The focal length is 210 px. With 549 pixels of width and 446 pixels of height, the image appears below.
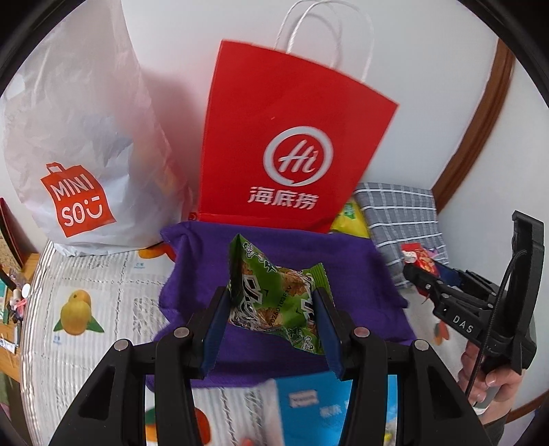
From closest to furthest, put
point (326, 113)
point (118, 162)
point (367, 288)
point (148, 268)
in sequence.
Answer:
1. point (118, 162)
2. point (326, 113)
3. point (148, 268)
4. point (367, 288)

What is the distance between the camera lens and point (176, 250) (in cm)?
26.0

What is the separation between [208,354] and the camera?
0.221 ft

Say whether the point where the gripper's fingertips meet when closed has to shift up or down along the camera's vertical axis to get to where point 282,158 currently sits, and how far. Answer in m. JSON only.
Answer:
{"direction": "up", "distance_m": 0.128}

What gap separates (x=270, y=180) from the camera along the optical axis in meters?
0.260

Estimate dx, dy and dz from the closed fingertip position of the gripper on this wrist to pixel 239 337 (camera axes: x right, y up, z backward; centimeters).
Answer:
(-3.6, -8.1, -9.7)

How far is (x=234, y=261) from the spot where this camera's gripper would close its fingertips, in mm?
37

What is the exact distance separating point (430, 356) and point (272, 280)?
3.19 inches

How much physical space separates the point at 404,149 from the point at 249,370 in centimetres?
53.2

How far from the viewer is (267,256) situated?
32.0cm

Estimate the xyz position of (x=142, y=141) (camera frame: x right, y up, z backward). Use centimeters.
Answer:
(-12.6, 9.6, -16.5)

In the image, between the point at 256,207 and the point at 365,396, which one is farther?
the point at 256,207

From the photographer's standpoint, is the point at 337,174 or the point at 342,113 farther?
the point at 337,174

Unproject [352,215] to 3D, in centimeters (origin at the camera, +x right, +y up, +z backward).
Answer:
(15.6, 4.3, -38.1)

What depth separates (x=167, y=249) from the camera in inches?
11.08

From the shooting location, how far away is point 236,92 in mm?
166

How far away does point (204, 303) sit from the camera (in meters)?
0.244

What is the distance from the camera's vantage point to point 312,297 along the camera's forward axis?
0.108 metres

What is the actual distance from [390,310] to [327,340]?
0.282 metres

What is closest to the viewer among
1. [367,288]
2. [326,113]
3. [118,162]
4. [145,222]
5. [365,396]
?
[365,396]

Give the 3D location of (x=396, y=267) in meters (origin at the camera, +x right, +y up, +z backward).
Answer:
(0.234, -0.053, -0.339)

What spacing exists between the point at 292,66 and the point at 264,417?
362mm

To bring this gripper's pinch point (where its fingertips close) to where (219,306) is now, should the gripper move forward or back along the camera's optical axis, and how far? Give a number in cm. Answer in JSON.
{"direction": "back", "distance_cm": 3.7}

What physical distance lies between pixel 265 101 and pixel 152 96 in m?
0.182

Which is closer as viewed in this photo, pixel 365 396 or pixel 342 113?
pixel 365 396

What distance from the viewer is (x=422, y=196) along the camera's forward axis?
1.535 ft

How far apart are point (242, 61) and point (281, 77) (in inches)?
1.61
